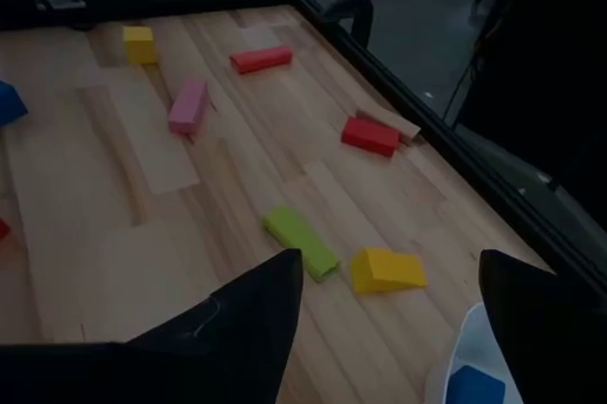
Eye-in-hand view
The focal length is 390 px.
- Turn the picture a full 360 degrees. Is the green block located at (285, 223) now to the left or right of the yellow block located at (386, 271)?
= left
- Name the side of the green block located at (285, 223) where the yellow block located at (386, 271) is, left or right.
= right
